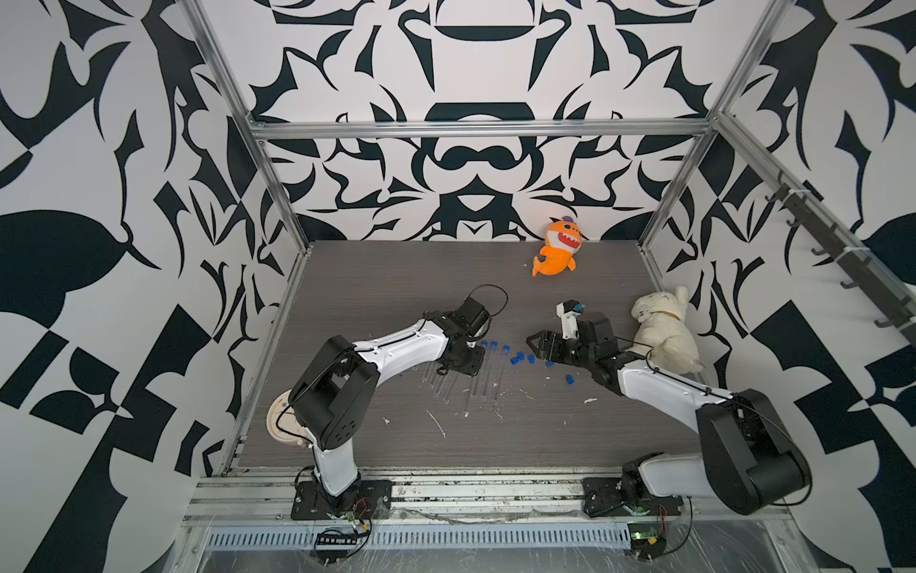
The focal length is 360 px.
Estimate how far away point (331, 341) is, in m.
0.507
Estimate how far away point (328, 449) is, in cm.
47.6
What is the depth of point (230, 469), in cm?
81.4
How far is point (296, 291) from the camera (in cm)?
113.8
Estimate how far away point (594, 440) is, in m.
0.829
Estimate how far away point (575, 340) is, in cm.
80.5
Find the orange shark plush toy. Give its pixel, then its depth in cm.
(563, 238), 114.2 cm
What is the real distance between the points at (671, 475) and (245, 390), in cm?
98.0
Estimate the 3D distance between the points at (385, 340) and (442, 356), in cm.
13.8
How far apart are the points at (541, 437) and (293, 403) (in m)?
0.575
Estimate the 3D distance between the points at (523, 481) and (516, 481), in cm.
1.6
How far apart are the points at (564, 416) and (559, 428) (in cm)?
3.3
